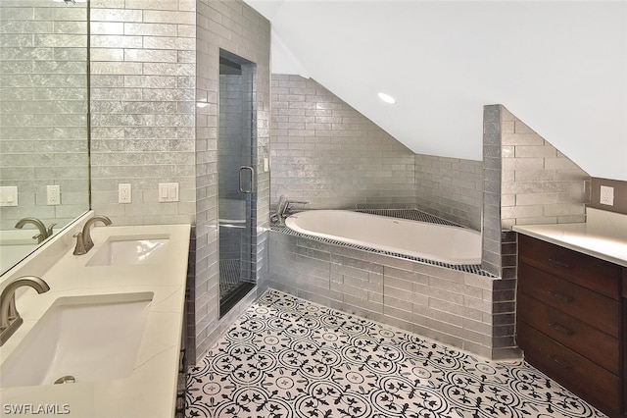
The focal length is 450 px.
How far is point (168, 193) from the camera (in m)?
2.705
